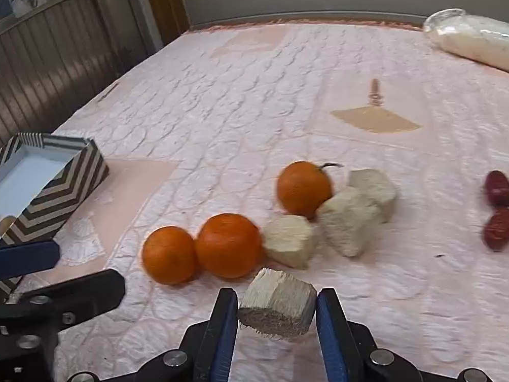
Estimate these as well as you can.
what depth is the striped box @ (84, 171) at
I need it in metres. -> 0.226 m
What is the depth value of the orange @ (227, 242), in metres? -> 0.149 m
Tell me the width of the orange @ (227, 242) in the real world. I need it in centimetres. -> 3.3 cm
